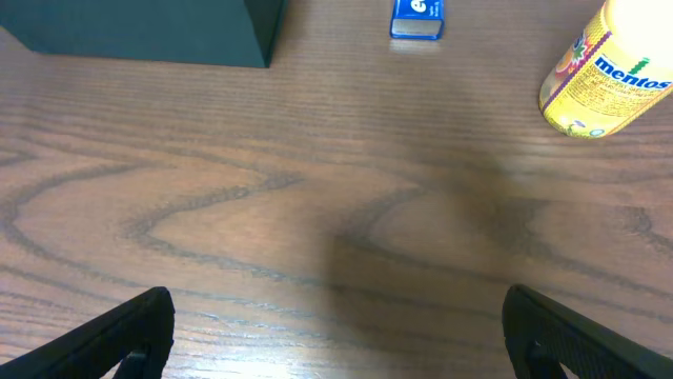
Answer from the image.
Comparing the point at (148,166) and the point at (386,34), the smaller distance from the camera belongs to the point at (148,166).
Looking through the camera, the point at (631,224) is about 203 mm away.
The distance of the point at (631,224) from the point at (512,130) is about 89 mm.
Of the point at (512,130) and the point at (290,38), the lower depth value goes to the point at (512,130).
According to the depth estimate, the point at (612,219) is 205 mm from the camera.
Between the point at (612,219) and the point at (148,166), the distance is 300 mm.
